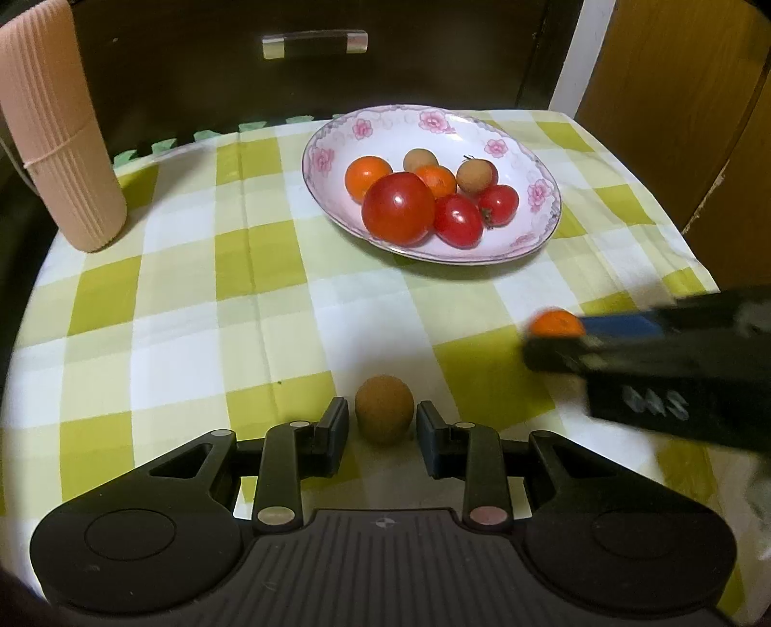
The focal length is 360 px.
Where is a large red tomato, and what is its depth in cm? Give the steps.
Pixel: (397, 210)
Opposite edges: (362, 209), (434, 209)
Size in pixels = 434 − 362 = 72 px
Physical size ≈ 4.0 cm
Distance = focal length × physical size ÷ size in pixels = 360 × 4.0 ÷ 72 = 20.0 cm
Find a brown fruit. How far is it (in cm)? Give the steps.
Pixel: (384, 405)
Opposite edges: (384, 375), (384, 444)
Size in pixels = 444 − 375 = 69 px
Physical size ≈ 3.0 cm
Distance = focal length × physical size ÷ size in pixels = 360 × 3.0 ÷ 69 = 15.7 cm
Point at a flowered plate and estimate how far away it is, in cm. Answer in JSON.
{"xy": [389, 131], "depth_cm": 26.5}
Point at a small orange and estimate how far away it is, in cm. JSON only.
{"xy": [365, 170], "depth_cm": 20.7}
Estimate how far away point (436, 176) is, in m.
0.213
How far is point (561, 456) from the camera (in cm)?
8.2
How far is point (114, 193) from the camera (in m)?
0.186
